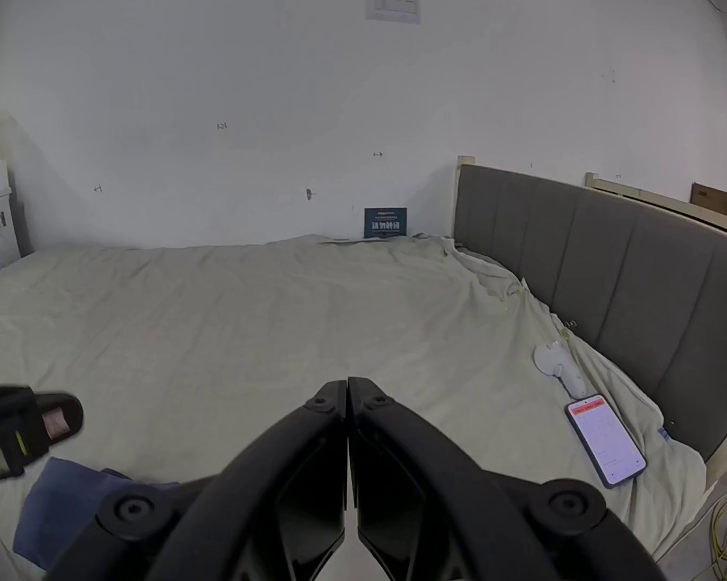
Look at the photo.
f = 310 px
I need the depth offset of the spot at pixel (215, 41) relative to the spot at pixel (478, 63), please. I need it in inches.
-6.8 inches.

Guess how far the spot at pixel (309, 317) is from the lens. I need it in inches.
25.5 inches.

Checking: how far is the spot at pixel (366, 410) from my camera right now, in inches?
3.4 inches.

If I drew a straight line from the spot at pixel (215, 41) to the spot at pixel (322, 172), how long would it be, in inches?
27.6 inches.

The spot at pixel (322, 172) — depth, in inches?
43.9 inches.

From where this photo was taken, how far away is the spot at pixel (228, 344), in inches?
21.8 inches.

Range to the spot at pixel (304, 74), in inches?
36.7 inches.

